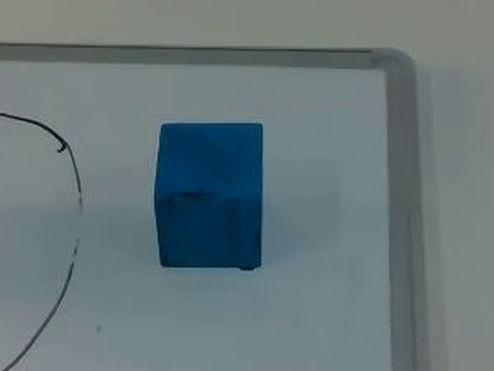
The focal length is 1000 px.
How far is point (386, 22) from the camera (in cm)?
61.3
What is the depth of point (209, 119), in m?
0.56
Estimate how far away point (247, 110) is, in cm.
56.0
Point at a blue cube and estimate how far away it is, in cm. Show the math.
Position in the image: (209, 169)
Edges: (208, 123), (208, 266)
Span in pixels = 266 − 123 = 143 px
Actual span ≈ 6.8 cm
Depth = focal length × actual span / span in pixels = 1000 × 6.8 / 143 = 47.6 cm
